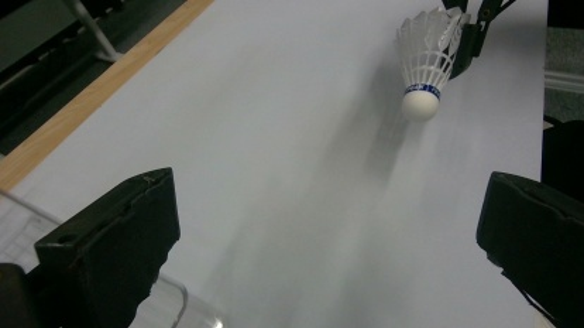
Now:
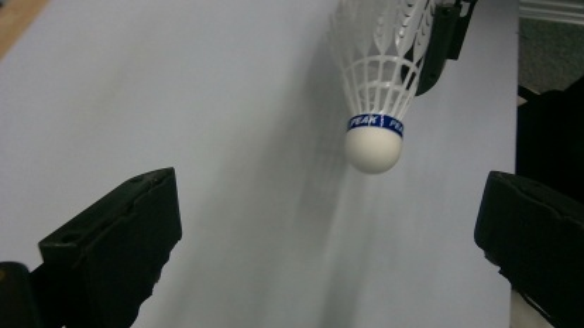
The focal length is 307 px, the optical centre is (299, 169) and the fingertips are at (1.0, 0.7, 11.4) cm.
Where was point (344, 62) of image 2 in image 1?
[405, 58]
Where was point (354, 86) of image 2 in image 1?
[410, 70]
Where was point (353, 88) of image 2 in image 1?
[409, 71]
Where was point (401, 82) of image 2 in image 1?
[440, 67]
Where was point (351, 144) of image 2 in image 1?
[406, 101]
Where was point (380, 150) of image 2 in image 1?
[424, 104]
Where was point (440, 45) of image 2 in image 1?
[466, 47]
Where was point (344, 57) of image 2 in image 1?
[405, 54]
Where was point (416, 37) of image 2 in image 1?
[451, 41]
